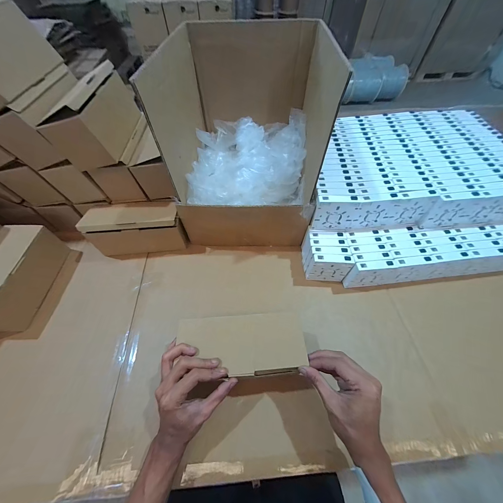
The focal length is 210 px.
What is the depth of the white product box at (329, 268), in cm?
48.5
